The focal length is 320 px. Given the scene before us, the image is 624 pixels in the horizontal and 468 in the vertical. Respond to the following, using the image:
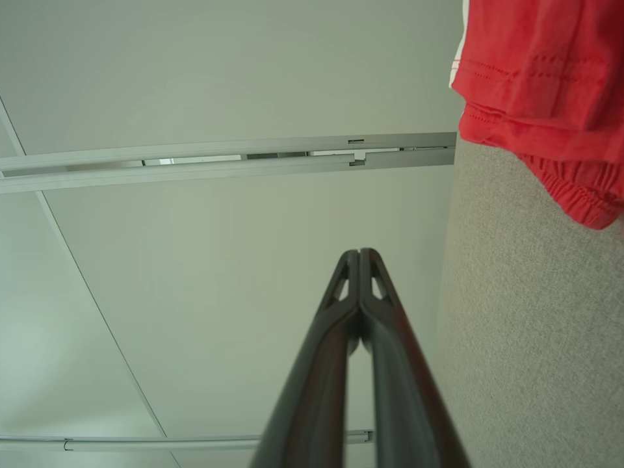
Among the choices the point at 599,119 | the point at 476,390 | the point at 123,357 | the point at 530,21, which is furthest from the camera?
the point at 123,357

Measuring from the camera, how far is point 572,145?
0.115m

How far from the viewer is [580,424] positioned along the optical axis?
0.183 metres

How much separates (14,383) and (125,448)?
413 mm

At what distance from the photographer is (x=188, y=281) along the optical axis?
80.8 cm

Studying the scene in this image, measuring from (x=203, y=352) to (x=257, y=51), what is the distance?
0.765m

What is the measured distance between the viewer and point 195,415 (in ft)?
3.508

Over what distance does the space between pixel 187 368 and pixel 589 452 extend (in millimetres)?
975

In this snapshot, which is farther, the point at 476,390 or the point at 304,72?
the point at 304,72

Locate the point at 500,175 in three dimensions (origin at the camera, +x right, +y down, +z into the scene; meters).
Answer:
(0.163, -0.051, 0.259)

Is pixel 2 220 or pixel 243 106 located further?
pixel 2 220

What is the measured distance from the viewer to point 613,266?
0.500 ft

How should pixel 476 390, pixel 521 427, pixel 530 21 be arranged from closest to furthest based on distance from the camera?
pixel 530 21 → pixel 521 427 → pixel 476 390

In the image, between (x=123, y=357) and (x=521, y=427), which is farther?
(x=123, y=357)

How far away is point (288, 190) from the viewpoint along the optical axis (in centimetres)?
68.4

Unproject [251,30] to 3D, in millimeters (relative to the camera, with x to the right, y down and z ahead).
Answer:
(-104, -350, 557)

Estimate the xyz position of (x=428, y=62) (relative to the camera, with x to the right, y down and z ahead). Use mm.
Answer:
(212, -317, 562)

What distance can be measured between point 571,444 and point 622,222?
15.8cm

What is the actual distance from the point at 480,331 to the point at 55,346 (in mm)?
1108

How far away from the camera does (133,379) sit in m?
0.990

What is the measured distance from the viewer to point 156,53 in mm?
584

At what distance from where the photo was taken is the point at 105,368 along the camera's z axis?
982 millimetres

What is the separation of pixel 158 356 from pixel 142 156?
575mm
